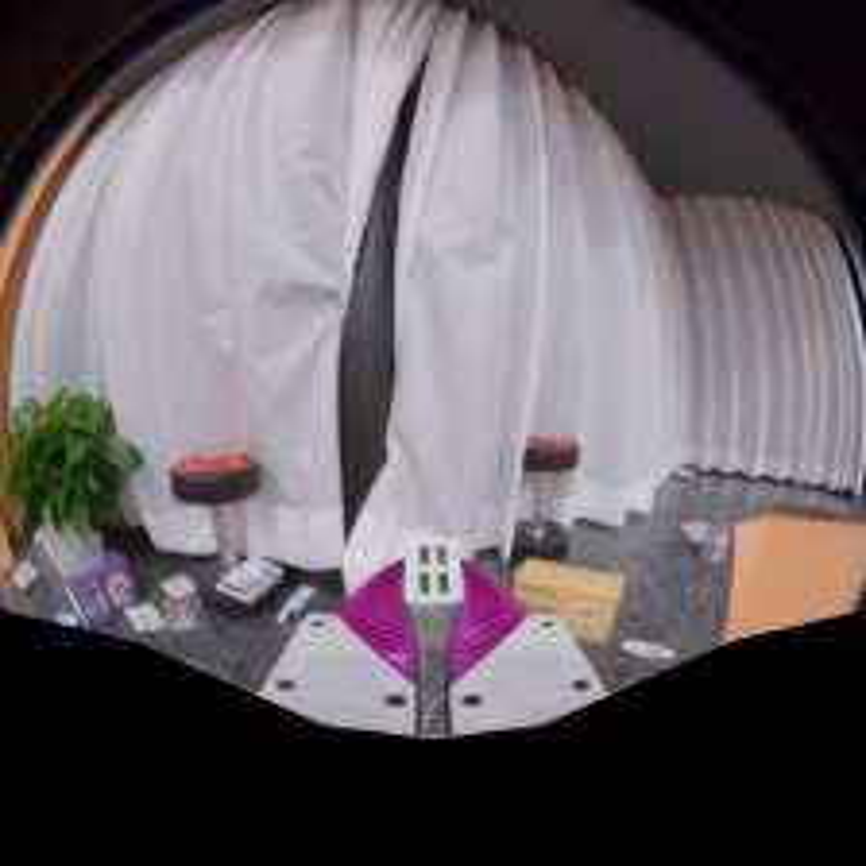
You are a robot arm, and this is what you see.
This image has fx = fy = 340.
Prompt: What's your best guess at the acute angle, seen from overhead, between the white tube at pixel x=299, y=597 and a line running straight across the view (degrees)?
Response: 83

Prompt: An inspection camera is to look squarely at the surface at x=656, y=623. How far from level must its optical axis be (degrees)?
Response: 90

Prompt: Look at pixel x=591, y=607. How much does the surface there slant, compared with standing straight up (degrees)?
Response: 2

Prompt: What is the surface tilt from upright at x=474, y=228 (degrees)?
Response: 8

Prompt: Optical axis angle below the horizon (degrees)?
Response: 8

